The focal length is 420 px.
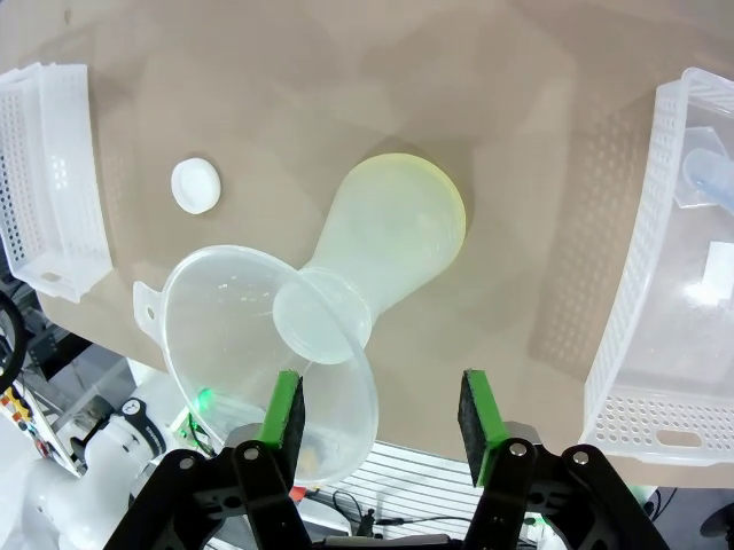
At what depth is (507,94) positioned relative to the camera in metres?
0.265

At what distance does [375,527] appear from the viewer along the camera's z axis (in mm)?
756

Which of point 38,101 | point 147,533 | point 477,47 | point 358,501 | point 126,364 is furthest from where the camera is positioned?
point 126,364

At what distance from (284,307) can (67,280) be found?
0.444 metres

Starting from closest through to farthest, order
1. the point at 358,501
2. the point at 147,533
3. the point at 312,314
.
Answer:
the point at 147,533
the point at 312,314
the point at 358,501

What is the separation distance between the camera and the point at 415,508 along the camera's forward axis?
71.8 centimetres

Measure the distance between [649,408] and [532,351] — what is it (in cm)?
13.1

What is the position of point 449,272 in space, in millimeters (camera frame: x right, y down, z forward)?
(65, -6, 339)

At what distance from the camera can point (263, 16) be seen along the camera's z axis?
285 mm

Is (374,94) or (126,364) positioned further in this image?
(126,364)

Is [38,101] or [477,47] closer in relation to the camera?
[477,47]

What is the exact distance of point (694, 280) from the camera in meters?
0.271

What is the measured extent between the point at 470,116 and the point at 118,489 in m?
0.727

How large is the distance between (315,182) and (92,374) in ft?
9.763

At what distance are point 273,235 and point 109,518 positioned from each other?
1.728ft

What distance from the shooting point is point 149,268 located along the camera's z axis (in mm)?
450

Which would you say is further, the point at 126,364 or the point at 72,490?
the point at 126,364

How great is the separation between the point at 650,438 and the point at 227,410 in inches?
12.97

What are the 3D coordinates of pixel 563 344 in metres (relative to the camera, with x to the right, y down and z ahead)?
(0.169, 0.057, 0.334)

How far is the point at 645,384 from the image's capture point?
323 millimetres

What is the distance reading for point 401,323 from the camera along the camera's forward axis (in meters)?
0.375

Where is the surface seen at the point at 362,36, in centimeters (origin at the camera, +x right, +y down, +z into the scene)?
(-0.6, -18.2, 27.4)

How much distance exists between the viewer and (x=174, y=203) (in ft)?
1.294
